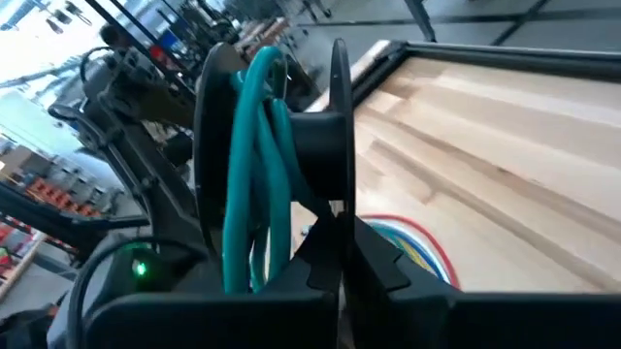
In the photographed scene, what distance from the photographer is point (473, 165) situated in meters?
0.383

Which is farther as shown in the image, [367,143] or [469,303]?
[367,143]

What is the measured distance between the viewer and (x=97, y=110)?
0.317 m

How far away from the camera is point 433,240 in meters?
0.353

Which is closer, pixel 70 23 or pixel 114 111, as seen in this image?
pixel 114 111

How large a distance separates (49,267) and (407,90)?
12.777ft

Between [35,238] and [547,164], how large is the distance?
384.2cm

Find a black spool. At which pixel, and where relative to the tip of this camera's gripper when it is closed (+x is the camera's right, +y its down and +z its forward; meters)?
(315, 137), offset (-0.008, -0.030, -0.005)

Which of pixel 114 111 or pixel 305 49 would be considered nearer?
pixel 114 111

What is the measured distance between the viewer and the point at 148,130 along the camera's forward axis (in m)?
0.340

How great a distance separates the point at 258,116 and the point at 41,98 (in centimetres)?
541.8

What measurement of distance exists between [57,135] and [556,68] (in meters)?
5.359

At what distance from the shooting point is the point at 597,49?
1.339 meters

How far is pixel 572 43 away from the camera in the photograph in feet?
4.749

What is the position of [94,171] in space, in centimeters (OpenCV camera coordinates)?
(-304.8, -1.0, 442.3)

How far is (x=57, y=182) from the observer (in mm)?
4167

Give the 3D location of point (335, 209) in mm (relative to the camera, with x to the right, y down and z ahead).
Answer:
(9, 13, 106)

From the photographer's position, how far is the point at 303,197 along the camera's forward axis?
0.331 ft
